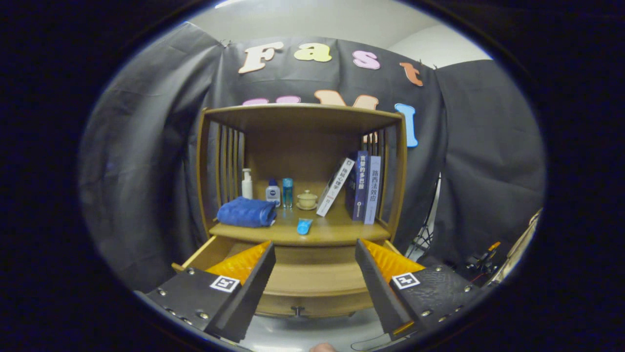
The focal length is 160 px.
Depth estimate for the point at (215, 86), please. About 0.604 metres
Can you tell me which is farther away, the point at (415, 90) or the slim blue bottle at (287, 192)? The point at (415, 90)
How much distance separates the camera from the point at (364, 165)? About 0.506 metres
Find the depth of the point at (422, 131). About 0.787 metres
